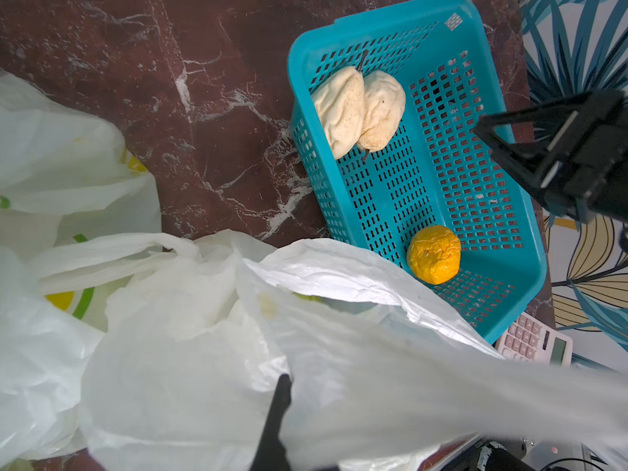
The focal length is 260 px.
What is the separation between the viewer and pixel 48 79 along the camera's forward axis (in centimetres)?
22.1

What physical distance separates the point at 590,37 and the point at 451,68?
1.238ft

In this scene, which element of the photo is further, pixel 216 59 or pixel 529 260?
pixel 529 260

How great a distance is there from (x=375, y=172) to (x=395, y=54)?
0.134 m

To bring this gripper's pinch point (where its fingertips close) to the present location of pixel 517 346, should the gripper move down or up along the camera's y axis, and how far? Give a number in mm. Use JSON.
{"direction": "down", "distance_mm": 134}

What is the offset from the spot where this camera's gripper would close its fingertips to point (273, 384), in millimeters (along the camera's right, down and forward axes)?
(-16, 31, 56)

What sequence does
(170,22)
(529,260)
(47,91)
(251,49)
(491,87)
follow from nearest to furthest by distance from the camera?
(47,91)
(170,22)
(251,49)
(491,87)
(529,260)

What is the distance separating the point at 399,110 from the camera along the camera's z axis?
319 millimetres

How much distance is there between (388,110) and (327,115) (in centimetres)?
8.2

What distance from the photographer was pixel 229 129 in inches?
11.59

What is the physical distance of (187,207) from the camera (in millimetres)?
274

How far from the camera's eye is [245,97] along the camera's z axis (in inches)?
11.95

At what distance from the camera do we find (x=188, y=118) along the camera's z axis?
275mm

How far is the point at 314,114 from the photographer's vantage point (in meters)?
0.225

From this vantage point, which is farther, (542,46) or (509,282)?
(542,46)

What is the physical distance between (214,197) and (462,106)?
13.33 inches

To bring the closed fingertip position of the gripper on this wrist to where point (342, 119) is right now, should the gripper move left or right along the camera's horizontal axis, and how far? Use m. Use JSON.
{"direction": "right", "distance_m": 0.036}

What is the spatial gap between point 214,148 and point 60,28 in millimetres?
166

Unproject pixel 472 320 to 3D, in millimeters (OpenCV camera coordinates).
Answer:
(195, 99, 348)

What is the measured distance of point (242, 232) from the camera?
0.300m

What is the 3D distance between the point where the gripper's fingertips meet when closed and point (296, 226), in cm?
24.4

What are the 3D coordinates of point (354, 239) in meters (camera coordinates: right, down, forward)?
(0.035, 0.003, 0.243)

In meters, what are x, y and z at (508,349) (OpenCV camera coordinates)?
(0.337, 0.187, 0.493)

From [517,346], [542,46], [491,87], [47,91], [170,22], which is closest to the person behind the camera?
[47,91]

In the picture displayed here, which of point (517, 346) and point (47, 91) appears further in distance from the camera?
point (517, 346)

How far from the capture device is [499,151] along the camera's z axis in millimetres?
246

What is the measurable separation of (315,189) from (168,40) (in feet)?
0.717
